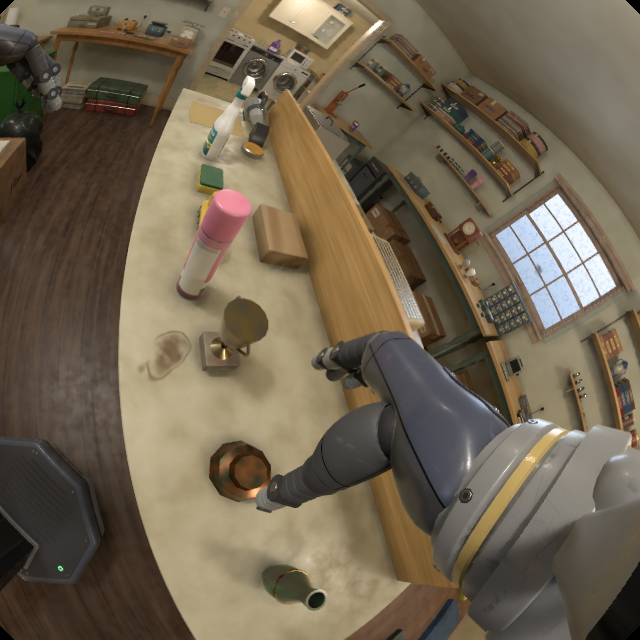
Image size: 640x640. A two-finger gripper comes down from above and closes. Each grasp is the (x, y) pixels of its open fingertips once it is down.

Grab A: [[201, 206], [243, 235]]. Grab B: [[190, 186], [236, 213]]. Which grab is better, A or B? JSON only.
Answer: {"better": "A", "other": "finger_hits_object"}

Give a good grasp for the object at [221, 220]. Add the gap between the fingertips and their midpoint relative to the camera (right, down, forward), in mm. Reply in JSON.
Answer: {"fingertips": [[201, 206], [247, 230]], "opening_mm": 74, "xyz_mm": [-130, -139, 329]}

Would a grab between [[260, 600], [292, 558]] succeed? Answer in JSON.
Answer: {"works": false, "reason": "misses"}

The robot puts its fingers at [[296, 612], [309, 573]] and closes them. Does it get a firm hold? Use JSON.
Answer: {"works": true}

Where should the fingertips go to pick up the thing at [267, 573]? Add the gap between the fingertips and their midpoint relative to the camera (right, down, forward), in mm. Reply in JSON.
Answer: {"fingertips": [[289, 606], [311, 577]], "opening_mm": 57, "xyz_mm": [-27, 372, 228]}

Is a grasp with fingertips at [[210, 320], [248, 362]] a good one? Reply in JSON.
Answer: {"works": true}

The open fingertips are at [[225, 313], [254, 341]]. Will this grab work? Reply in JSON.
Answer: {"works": false, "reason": "too_narrow"}

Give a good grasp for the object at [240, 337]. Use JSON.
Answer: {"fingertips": [[215, 308], [260, 349]]}

